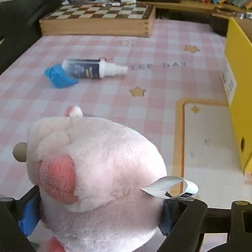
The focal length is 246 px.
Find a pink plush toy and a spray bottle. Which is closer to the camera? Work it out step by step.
Pink plush toy: pixel (96, 181), depth: about 8.6 cm
Spray bottle: pixel (93, 69), depth: about 41.5 cm
Depths: 8.6 < 41.5
Answer: pink plush toy
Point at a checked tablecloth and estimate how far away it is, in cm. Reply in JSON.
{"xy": [17, 85], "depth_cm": 45.2}
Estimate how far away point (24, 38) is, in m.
0.578
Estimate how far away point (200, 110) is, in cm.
34.7
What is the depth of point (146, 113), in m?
0.354
